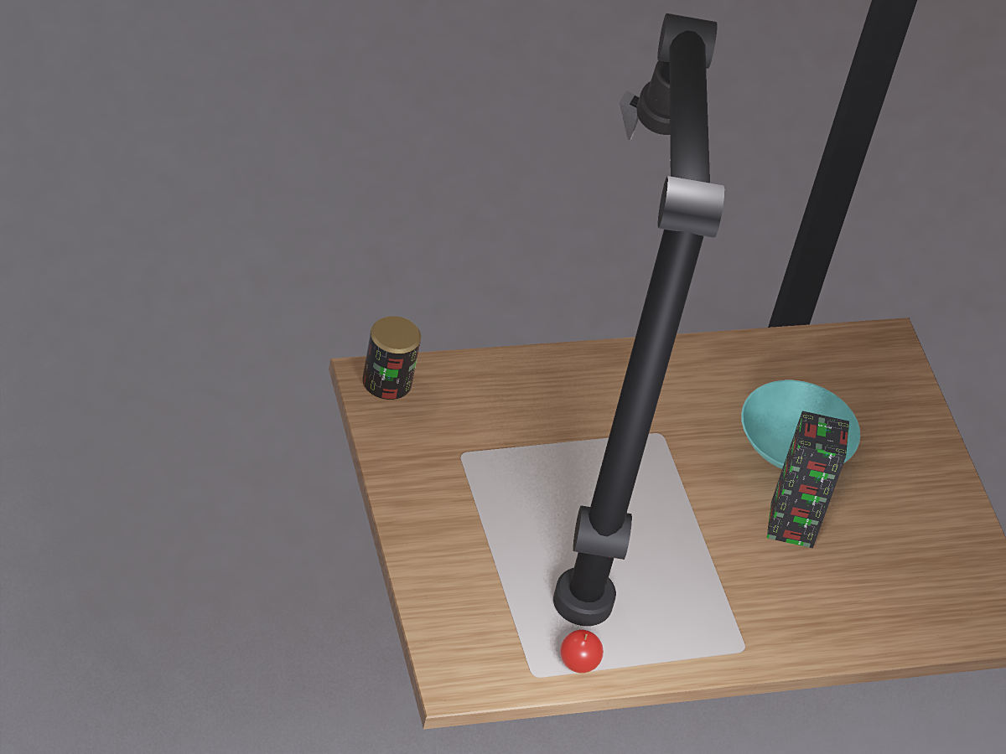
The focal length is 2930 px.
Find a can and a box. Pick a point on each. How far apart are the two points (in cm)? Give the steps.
Can: at (391, 358), depth ≈ 425.2 cm
Box: at (807, 479), depth ≈ 415.1 cm
Gap in the image plane ≈ 61.7 cm
Depth gap = 425.2 − 415.1 = 10.1 cm
Total distance = √(gap in the image plane² + depth gap²) = √(61.7² + 10.1²) = 62.5 cm
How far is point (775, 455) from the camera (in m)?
4.362
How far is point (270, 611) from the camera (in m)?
5.201
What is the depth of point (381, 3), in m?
6.371
